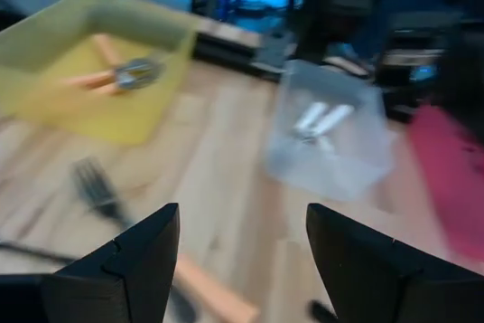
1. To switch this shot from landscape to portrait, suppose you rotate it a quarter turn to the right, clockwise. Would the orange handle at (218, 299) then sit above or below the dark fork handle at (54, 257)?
below
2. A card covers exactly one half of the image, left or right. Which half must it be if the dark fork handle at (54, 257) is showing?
right
